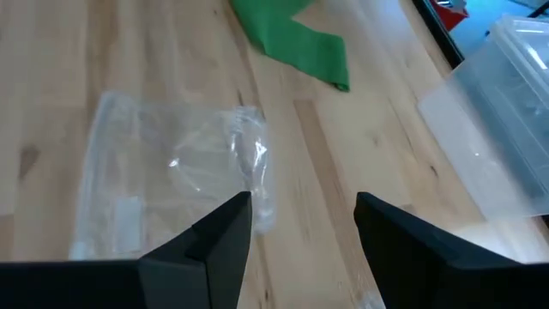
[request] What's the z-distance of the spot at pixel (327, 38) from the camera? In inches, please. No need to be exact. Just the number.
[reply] 17
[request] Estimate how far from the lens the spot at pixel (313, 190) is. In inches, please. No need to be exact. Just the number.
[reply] 12
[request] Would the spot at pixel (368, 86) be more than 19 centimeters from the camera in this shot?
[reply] Yep
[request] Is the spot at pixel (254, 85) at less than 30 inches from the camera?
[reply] Yep
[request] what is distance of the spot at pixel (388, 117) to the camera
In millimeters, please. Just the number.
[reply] 410
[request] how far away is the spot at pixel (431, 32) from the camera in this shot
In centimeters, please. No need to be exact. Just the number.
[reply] 59
